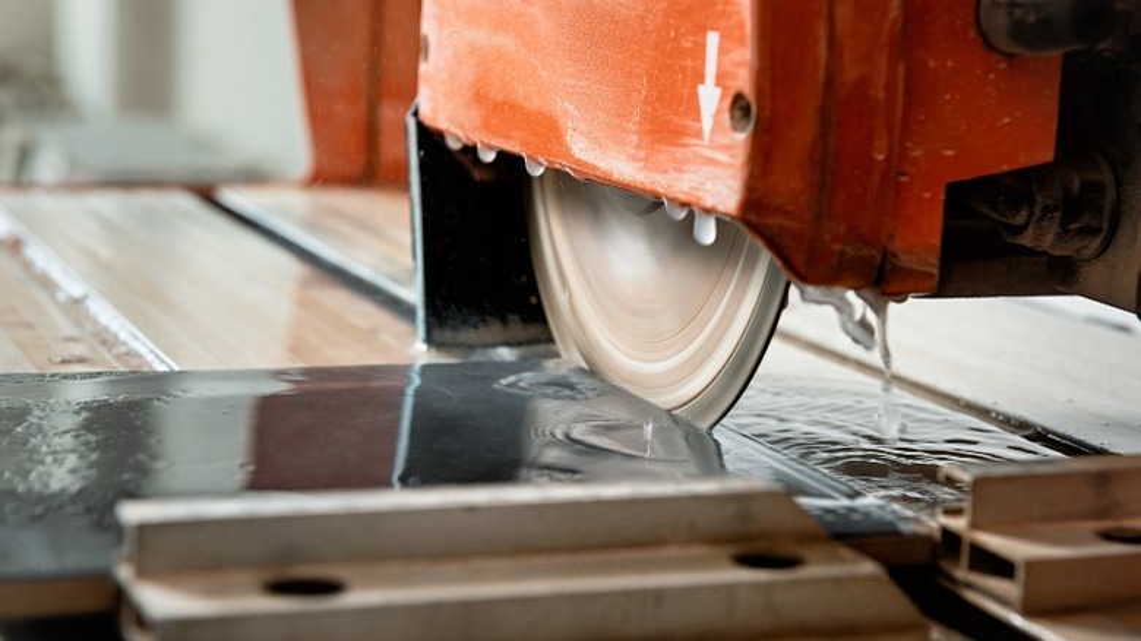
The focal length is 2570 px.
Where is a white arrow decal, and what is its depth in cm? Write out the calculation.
Position in the image: (710, 84)
Edge pixels: (705, 141), (713, 31)
Apparent span = sqrt((713 - 705)^2 + (141 - 31)^2) = 110 px
Real span: about 5.5 cm
Distance = focal length * real span / apparent span = 2570 * 5.5 / 110 = 128.5 cm
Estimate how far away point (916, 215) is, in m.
1.270
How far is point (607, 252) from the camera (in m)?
1.664
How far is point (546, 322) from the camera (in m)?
1.769
